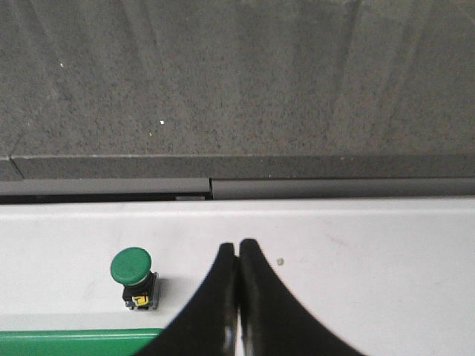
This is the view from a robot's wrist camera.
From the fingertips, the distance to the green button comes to 26.3 cm.
